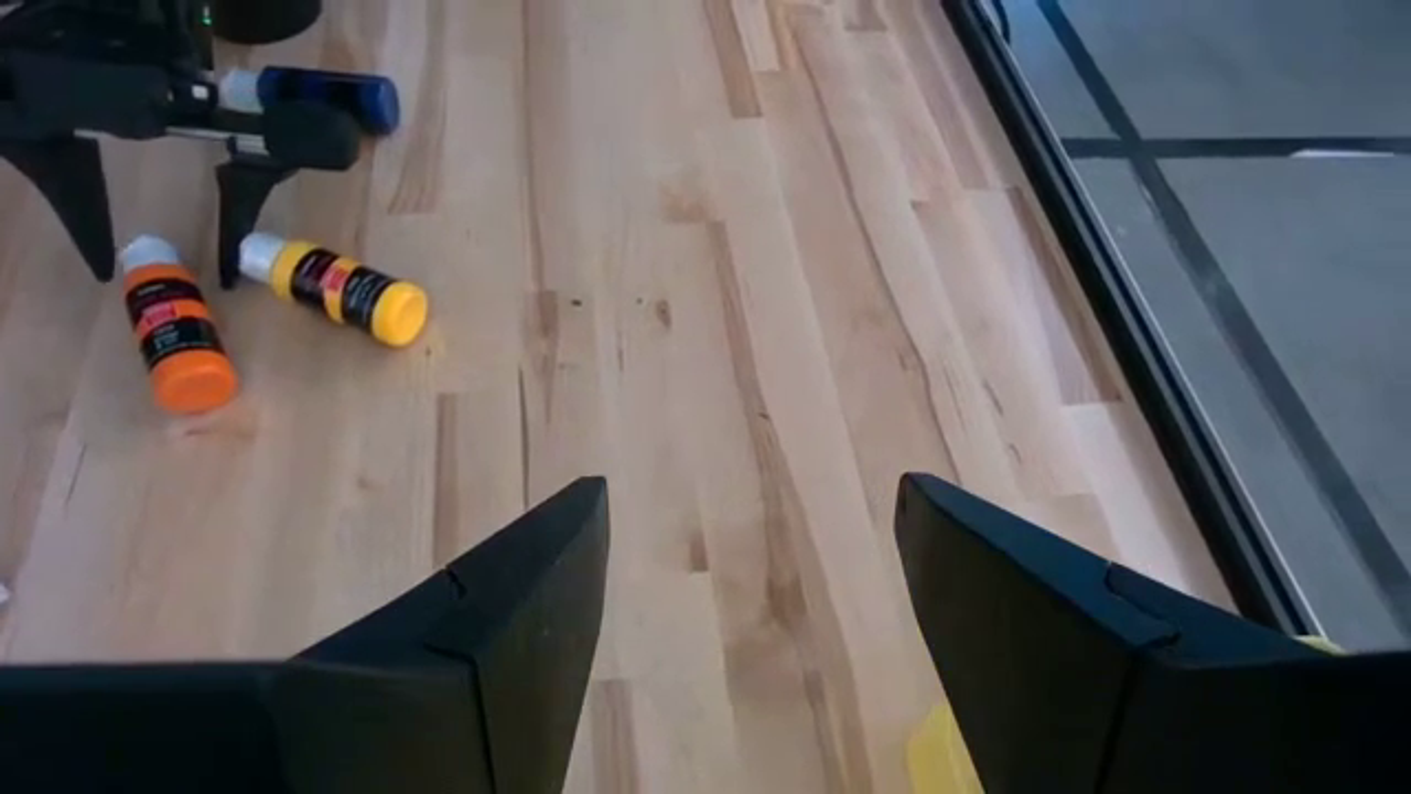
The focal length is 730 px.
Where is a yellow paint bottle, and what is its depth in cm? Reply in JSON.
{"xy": [320, 279], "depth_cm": 37.5}
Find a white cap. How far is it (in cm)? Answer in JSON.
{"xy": [148, 250], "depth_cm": 37.5}
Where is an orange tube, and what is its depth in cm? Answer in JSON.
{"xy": [168, 312], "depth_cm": 35.5}
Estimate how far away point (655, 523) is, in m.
0.363
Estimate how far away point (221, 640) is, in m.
0.315
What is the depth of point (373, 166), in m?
0.457
